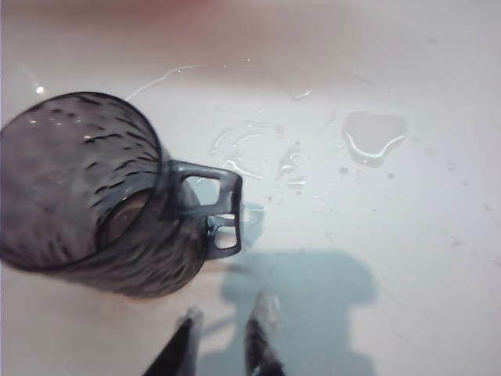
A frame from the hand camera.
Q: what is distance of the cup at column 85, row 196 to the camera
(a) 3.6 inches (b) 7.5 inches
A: b
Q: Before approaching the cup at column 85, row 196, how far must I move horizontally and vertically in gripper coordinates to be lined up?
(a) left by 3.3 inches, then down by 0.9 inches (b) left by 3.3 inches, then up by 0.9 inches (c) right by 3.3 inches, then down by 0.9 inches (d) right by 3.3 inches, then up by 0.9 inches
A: a
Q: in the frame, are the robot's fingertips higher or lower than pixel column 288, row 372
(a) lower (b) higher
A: b
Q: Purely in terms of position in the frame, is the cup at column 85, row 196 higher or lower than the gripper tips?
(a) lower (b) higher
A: b
